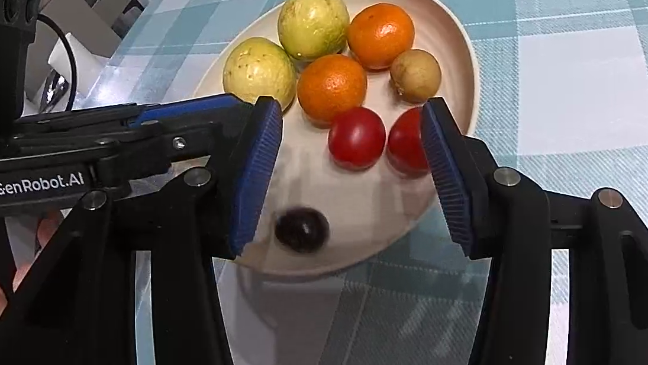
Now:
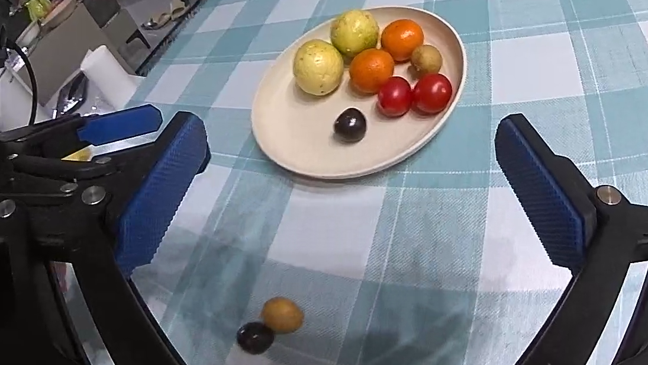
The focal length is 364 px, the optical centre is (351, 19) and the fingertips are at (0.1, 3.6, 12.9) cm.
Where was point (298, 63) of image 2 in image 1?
[226, 78]
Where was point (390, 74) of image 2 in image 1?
[357, 99]
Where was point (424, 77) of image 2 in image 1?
[411, 108]
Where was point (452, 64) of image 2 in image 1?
[457, 80]
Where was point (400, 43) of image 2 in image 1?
[375, 46]
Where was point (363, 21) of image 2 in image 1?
[320, 9]
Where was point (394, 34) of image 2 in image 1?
[366, 30]
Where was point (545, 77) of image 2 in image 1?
[602, 106]
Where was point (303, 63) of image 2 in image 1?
[232, 79]
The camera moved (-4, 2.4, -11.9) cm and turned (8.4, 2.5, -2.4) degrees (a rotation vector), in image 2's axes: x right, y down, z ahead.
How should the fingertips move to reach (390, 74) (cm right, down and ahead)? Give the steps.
Same point in image 1: (357, 99)
Lens distortion: small
Corrected for the turn = (357, 99) rotated by (-8.4, -2.5, 2.4) degrees = (336, 157)
Disparity in y = 157 − 74 = 83 px
Pixels from centre = 157 − 19 = 138 px
Depth = (focal length × move down − pixels from centre × move ahead) / disparity = (364 × 2.4 − 138 × (-11.9)) / 83 = (873.6 − (-1642.2)) / 83 = 2515.8 / 83 = 30.3 cm
Right of the camera = (x − centre x) × depth / focal length = (390 − 351) × 30.3 / 364 = 3.2 cm
Down from the camera = (y − centre y) × depth / focal length = (74 − 19) × 30.3 / 364 = 4.6 cm
From the fingertips = (right, down, depth) − fingertips = (3.2, 4.6, 30.3) − (0.1, 3.6, 12.9) = (3.1, 1.0, 17.4) cm
Would closing now pinch that exact spot? no
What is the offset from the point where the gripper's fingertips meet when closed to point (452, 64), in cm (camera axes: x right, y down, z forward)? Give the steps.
Same point in image 1: (457, 80)
Lens distortion: small
Corrected for the turn = (457, 80) rotated by (-8.4, -2.5, 2.4) degrees = (440, 140)
Disparity in y = 140 − 64 = 76 px
Pixels from centre = 140 − 19 = 121 px
Depth = (focal length × move down − pixels from centre × move ahead) / disparity = (364 × 2.4 − 121 × (-11.9)) / 76 = (873.6 − (-1439.9)) / 76 = 2313.5 / 76 = 30.4 cm
Right of the camera ≈ 8.7 cm
Down from the camera ≈ 3.8 cm
From the fingertips = (right, down, depth) − fingertips = (8.7, 3.8, 30.4) − (0.1, 3.6, 12.9) = (8.6, 0.2, 17.5) cm
Would closing now pinch that exact spot? no
